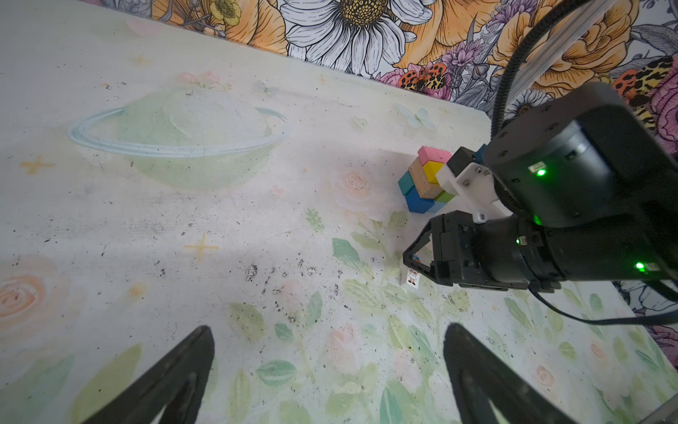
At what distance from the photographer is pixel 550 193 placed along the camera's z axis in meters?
0.15

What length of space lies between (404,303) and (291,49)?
22.03 inches

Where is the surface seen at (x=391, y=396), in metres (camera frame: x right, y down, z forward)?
(0.064, 0.188, 0.249)

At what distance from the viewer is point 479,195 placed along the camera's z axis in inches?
10.24

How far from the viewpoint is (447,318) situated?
322 mm

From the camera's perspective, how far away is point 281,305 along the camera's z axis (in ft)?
0.85

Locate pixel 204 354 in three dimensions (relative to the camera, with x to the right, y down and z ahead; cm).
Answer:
(-4.7, 5.2, 8.8)

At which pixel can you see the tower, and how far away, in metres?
(426, 179), 0.376 metres

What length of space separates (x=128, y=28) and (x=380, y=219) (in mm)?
521

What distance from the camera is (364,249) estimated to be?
0.33m

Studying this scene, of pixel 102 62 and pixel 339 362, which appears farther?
pixel 102 62

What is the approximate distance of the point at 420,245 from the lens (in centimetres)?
28.7

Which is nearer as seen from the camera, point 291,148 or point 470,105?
point 291,148

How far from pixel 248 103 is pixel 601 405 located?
26.67 inches

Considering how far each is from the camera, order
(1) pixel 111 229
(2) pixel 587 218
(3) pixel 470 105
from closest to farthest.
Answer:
(2) pixel 587 218
(1) pixel 111 229
(3) pixel 470 105

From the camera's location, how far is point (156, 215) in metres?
0.26

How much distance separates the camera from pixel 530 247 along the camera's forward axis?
0.622 feet

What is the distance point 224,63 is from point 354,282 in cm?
43.4
